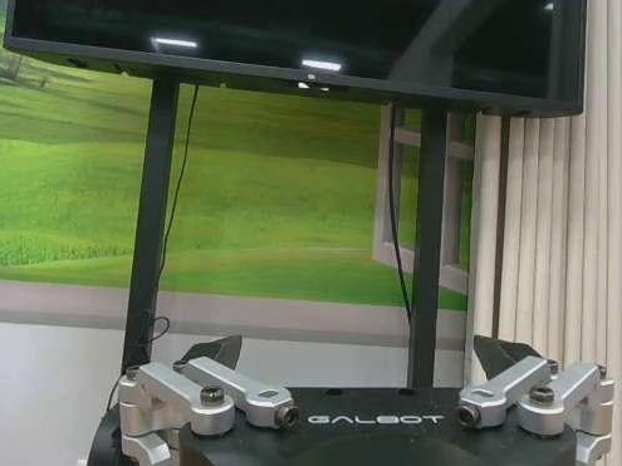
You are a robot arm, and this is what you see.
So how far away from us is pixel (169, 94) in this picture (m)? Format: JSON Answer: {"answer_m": 0.904}
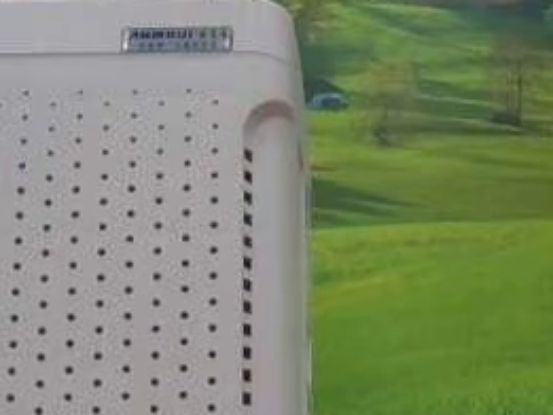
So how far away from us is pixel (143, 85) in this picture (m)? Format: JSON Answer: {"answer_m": 0.550}
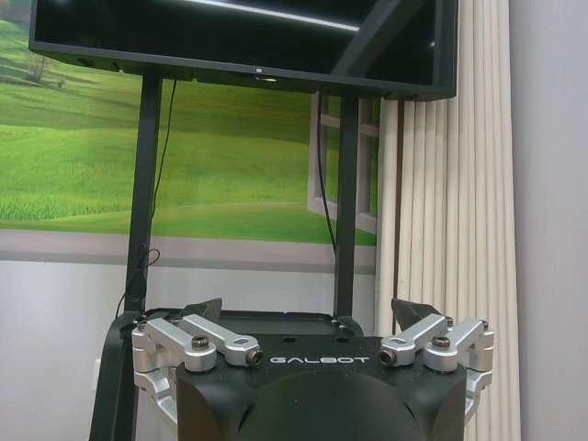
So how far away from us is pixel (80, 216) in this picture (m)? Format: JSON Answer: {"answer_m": 0.985}
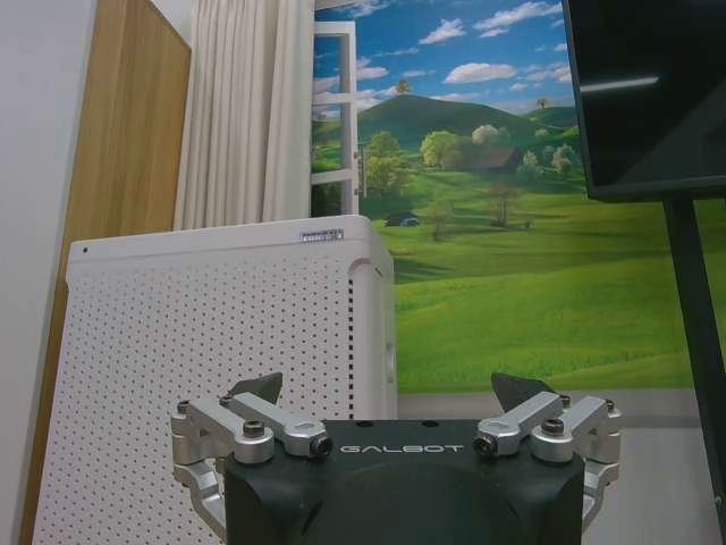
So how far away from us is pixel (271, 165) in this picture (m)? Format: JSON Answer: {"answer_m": 1.188}
